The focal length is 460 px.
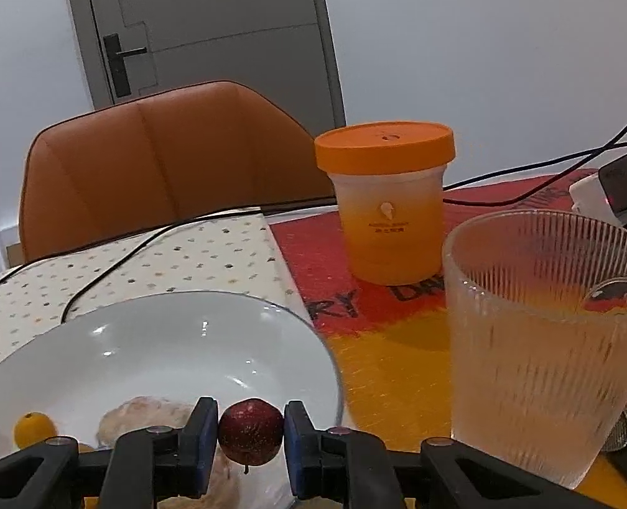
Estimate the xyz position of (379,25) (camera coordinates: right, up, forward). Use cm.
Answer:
(20.7, 66.7, 123.3)

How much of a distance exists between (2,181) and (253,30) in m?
1.100

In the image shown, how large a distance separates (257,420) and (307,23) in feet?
5.672

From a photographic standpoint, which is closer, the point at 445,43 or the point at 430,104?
the point at 445,43

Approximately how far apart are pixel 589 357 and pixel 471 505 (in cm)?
7.9

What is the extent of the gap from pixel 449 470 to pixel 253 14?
5.693 ft

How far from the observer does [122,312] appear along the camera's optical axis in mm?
278

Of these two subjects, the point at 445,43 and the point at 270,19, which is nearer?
the point at 445,43

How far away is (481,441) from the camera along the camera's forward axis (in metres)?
0.162

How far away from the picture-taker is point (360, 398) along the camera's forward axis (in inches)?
9.57

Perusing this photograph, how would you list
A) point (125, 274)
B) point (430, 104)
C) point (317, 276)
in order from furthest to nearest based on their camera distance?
point (430, 104), point (125, 274), point (317, 276)

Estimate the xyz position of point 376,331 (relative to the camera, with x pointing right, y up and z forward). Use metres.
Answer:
(0.041, -0.049, 0.300)

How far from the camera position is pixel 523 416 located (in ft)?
0.461

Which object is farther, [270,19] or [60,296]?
[270,19]

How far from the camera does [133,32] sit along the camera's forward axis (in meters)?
1.436

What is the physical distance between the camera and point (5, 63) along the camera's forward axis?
1334 millimetres

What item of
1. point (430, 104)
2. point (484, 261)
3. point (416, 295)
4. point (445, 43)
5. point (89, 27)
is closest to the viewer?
point (484, 261)

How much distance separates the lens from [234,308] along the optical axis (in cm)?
26.6

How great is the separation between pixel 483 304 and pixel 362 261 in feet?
0.723

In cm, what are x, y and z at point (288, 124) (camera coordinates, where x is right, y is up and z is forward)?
(-3.7, 20.8, 72.4)

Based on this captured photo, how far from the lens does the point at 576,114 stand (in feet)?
2.135

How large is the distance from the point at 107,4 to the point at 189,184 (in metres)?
1.158

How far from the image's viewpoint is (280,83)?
1.649m
